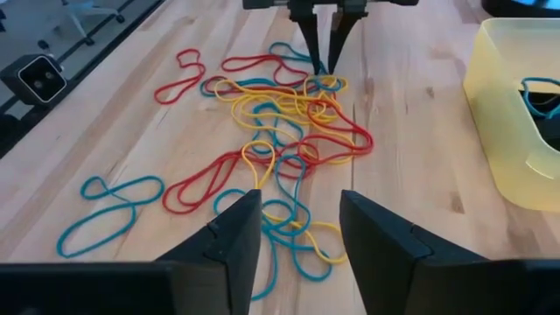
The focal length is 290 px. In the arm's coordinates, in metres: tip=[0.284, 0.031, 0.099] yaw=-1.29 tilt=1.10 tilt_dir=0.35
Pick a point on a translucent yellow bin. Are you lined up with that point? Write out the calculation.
Translucent yellow bin: pixel (516, 52)
Going straight down, the gripper lands at: (314, 296)
Gap right in the picture: about 0.231 m
Gap up in the picture: about 0.223 m
Picture right, in the arm's axes = (cos(yaw), sin(yaw)) = (cos(-1.29), sin(-1.29)) = (0.277, -0.961)
Picture up, in the arm's axes = (-sin(yaw), cos(yaw)) = (0.961, 0.277)
Move = gap right * picture right + gap up * picture up = 0.231 * (0.277, -0.961) + 0.223 * (0.961, 0.277) = (0.278, -0.160) m
New position = tip + move = (0.284, 0.031) + (0.278, -0.160) = (0.562, -0.129) m
Length of the move = sqrt(0.278^2 + (-0.160)^2) = 0.321 m
Lined up (within 0.02 m)? 0.321 >= 0.02, so no
